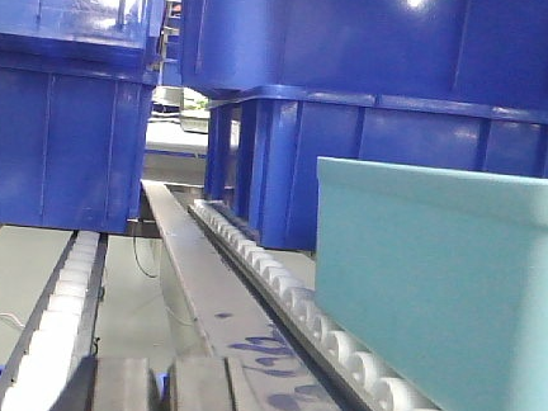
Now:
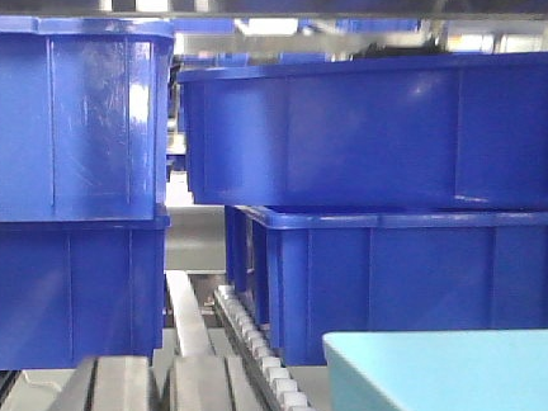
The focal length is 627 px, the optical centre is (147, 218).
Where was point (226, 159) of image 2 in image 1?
[221, 39]
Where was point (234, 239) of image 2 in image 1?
[216, 140]
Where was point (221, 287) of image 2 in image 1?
[196, 200]
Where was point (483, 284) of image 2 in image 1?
hidden
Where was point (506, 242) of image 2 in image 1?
[499, 138]
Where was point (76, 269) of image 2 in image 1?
[55, 116]
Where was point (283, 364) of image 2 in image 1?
[259, 247]
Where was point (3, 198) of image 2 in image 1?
out of view
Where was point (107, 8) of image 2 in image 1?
out of view
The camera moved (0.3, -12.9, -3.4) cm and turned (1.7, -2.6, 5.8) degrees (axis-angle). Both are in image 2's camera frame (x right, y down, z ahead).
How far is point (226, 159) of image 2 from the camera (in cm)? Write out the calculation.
Match in image 1: (221, 39)
Lens distortion: small
Corrected for the turn = (221, 39) rotated by (-1.7, 2.6, -5.8) degrees = (232, 50)
Shift in y = 50 - 159 = -109 px
Pixels from centre = 50 - 218 = -168 px
Depth = (focal length × move down - pixels from centre × move ahead) / shift = (627 × (-12.9) - (-168) × (-3.4)) / (-109) = (-8088.3 - 571.2) / (-109) = -8659.5 / (-109) = 79.4 cm
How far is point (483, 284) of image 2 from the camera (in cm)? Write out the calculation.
Match in image 1: hidden, so can't triangulate
Depth ≈ 69.5 cm
